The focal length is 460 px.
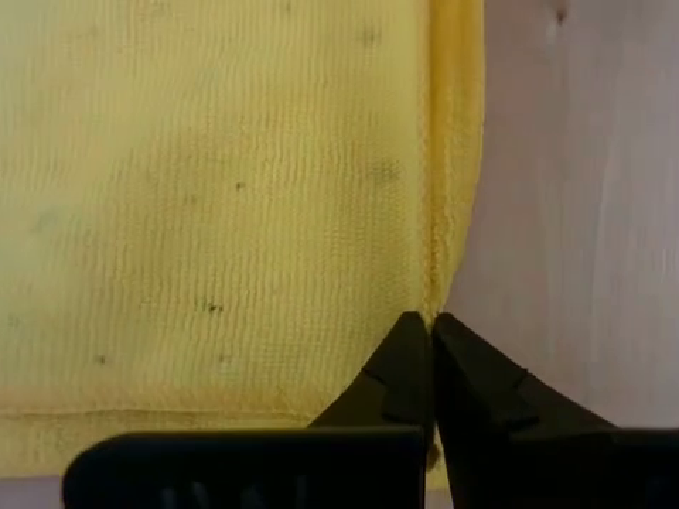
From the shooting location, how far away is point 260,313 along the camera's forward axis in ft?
0.369

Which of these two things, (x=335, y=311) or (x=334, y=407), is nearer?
(x=334, y=407)

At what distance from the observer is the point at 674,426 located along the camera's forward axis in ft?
0.355

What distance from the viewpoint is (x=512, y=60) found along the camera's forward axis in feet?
0.396

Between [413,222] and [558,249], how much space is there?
39 millimetres

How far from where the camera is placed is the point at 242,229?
115 millimetres

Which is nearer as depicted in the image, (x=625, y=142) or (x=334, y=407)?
(x=334, y=407)

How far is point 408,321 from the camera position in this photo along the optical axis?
9.6 centimetres

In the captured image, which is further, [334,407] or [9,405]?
[9,405]

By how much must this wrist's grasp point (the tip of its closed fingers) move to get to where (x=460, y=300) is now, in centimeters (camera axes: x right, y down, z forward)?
(1.1, -0.8, 0.6)

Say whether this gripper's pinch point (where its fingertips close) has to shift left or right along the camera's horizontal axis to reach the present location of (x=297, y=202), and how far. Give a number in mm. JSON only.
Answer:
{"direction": "left", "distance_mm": 30}

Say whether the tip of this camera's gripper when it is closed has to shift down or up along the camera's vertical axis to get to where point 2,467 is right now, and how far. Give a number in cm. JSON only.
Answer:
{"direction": "down", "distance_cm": 3.0}

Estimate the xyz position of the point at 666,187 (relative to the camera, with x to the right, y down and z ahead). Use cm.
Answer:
(8.8, -1.8, 11.5)

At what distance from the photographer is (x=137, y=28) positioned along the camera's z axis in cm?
12.3

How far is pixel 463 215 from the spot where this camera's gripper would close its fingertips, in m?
0.032

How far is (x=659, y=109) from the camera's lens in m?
0.118

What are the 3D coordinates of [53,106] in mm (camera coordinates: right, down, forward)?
(-72, -37, 122)

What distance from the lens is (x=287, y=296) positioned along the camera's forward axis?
4.43 inches

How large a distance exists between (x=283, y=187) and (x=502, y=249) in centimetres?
5.8

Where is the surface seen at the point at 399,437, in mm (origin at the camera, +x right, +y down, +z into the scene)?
(5, 14, 35)

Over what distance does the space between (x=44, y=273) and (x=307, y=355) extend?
0.220 ft

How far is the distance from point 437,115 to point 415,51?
18mm

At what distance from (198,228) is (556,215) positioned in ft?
0.300

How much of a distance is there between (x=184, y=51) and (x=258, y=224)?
49 millimetres

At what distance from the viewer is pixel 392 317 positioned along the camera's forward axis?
110 millimetres
